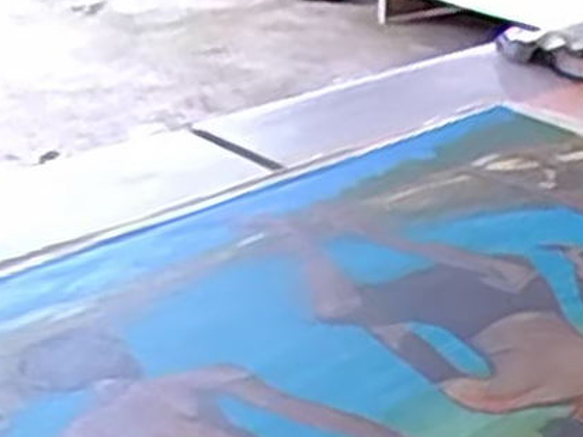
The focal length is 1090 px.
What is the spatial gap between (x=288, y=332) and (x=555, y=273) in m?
0.171

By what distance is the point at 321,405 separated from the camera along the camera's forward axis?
0.542 meters

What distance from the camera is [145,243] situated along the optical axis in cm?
70.2

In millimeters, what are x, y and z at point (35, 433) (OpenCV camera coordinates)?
(-115, 100, 531)

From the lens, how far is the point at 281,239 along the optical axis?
706 millimetres

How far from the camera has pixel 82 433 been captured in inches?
20.75

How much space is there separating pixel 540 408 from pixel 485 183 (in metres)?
0.283

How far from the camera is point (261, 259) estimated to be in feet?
2.237

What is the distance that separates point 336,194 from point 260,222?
6.7cm

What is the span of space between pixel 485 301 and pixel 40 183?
0.349m

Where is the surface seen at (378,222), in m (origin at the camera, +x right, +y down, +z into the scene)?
(0.058, 0.002, 0.726)

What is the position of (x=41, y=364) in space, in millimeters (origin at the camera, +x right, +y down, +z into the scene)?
(-122, 75, 583)

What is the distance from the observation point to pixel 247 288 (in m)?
0.652

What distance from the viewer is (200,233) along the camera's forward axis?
2.359 feet

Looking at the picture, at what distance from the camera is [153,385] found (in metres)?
0.553

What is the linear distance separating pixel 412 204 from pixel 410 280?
10.8 centimetres

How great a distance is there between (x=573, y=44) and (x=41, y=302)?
59.0 centimetres

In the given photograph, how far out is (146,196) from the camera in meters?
0.851
